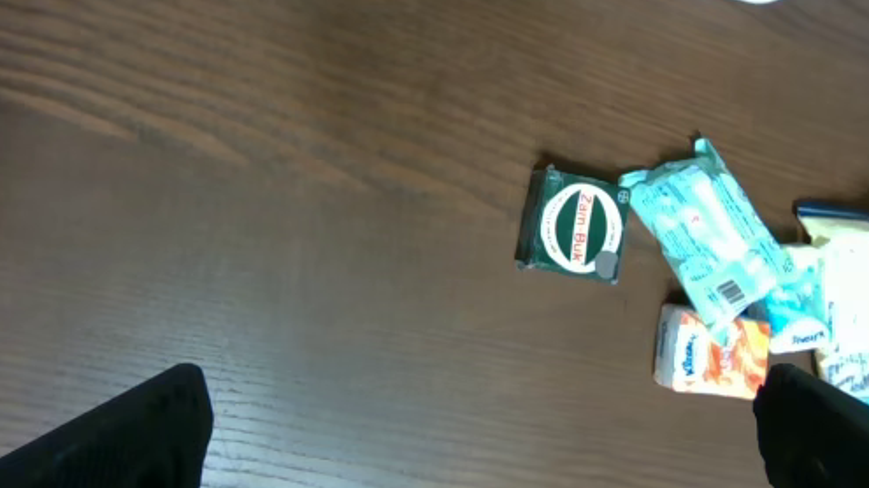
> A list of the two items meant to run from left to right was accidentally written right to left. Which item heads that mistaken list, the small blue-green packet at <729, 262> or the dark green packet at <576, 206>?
the small blue-green packet
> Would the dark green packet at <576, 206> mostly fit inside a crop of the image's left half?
no
